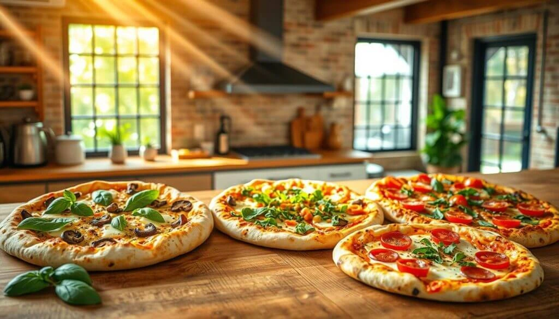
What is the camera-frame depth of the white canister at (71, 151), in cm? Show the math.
Opposite edges: (69, 133), (69, 165)
Real span across the view ~ 25.4 cm
Span in pixels = 165 - 133 = 32 px
Focal length ~ 540 px
Distance from the camera = focal length * real span / span in pixels = 540 * 25.4 / 32 = 428.6 cm
